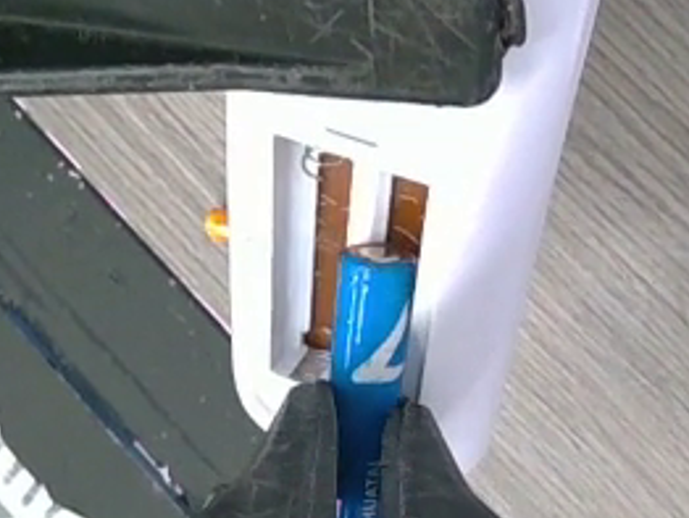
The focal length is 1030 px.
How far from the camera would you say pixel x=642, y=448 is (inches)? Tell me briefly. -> Maybe 11.1 in.
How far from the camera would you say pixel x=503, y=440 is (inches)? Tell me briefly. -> Maybe 11.8 in.
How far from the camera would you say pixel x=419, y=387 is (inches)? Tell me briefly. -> Maybe 5.5 in.
